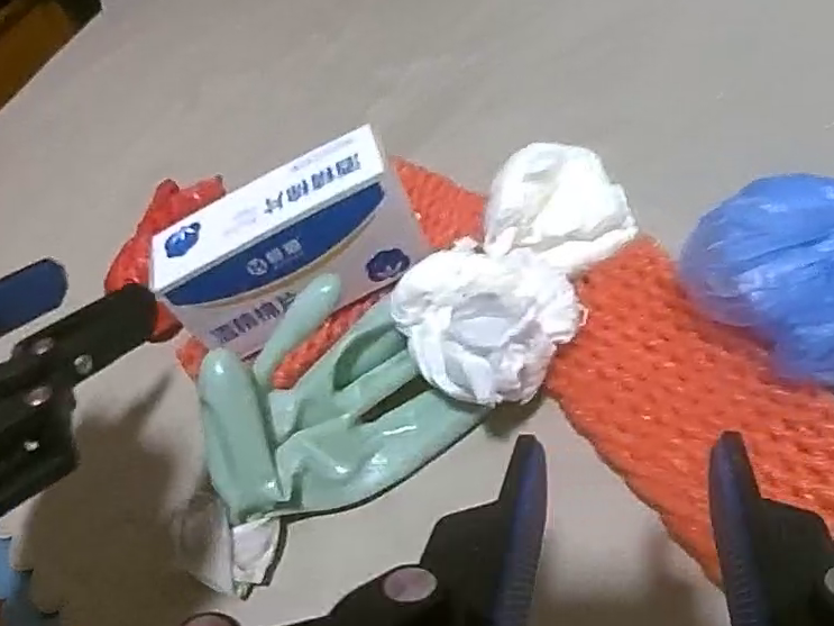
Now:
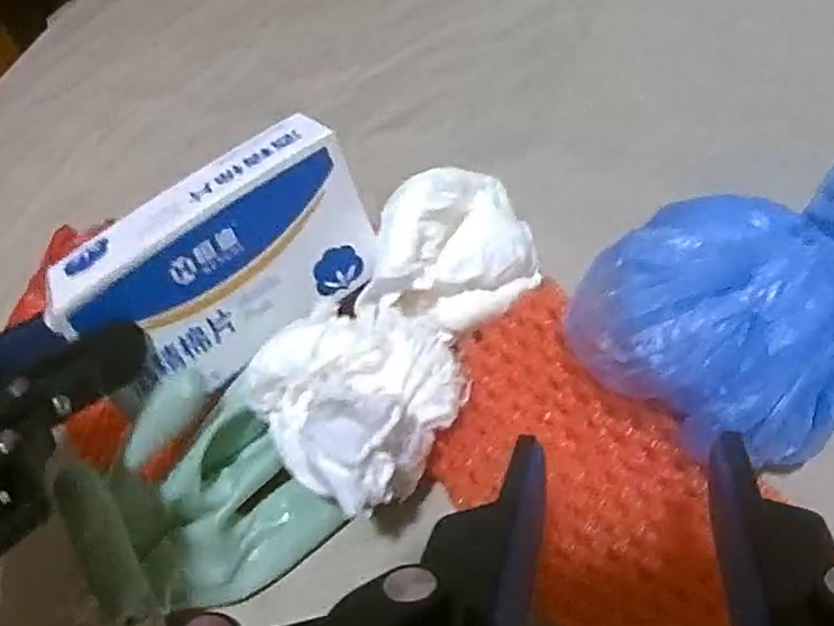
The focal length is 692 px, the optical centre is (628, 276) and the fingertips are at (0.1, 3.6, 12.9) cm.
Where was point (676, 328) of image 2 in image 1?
[771, 271]
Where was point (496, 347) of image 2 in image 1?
[603, 287]
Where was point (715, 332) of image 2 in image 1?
[802, 274]
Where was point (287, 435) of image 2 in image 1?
[428, 340]
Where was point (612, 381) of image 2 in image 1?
[715, 313]
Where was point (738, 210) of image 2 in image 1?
[813, 185]
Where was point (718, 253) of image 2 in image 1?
[801, 216]
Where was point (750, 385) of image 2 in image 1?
[831, 314]
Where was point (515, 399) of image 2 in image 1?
[623, 329]
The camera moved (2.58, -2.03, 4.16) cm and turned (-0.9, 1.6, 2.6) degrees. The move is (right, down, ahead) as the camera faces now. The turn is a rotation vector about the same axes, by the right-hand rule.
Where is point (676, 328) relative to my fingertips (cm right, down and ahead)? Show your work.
Match in image 1: (771, 271)
Lens distortion: small
Without the rotation = (771, 271) rotated by (0.9, -1.6, -2.6) degrees = (750, 254)
Shift in x = 750 - 676 = 74 px
Pixels from centre = 750 - 628 = 122 px
Depth = (focal length · move right - pixels from centre · move ahead) / shift = (692 · 2.58 - 122 · 4.16) / 74 = (1785.36 - 507.52) / 74 = 1277.84 / 74 = 17.3 cm
Right of the camera = (x - centre x) · depth / focal length = (676 - 628) · 17.3 / 692 = 1.2 cm
Down from the camera = (y - centre y) · depth / focal length = (328 - 276) · 17.3 / 692 = 1.3 cm
Offset = (right, down, depth) - fingertips = (1.2, 1.3, 17.3) - (0.1, 3.6, 12.9) = (1.1, -2.3, 4.4) cm
Would the fingertips close on that exact spot? no
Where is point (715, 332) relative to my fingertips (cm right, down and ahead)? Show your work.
Match in image 1: (802, 274)
Lens distortion: small
Without the rotation = (802, 274) rotated by (0.9, -1.6, -2.6) degrees = (781, 256)
Shift in y = 256 - 332 = -76 px
Pixels from centre = 256 - 276 = -20 px
Depth = (focal length · move down - pixels from centre · move ahead) / shift = (692 · (-2.03) - (-20) · 4.16) / (-76) = (-1404.76 - (-83.2)) / (-76) = -1321.56 / (-76) = 17.4 cm
Right of the camera = (x - centre x) · depth / focal length = (715 - 628) · 17.4 / 692 = 2.2 cm
Down from the camera = (y - centre y) · depth / focal length = (332 - 276) · 17.4 / 692 = 1.4 cm
Offset = (right, down, depth) - fingertips = (2.2, 1.4, 17.4) - (0.1, 3.6, 12.9) = (2.1, -2.2, 4.5) cm
Would the fingertips close on that exact spot? no
